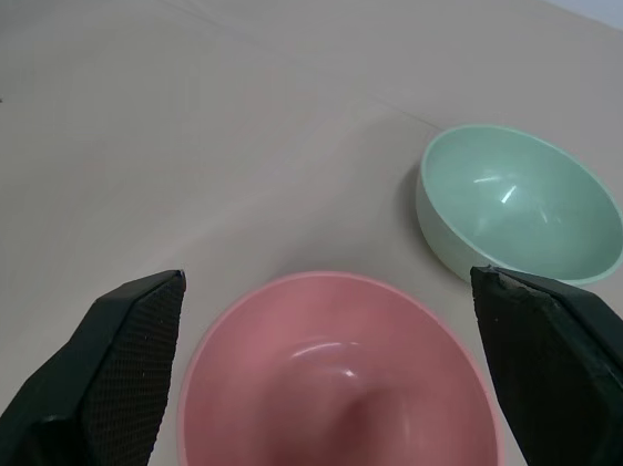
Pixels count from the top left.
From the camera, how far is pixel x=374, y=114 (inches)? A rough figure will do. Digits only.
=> 15
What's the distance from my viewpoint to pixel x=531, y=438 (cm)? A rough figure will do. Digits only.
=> 8
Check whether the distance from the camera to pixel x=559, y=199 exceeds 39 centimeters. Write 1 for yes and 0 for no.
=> 0
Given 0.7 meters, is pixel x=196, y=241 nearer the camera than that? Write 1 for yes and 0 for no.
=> 1
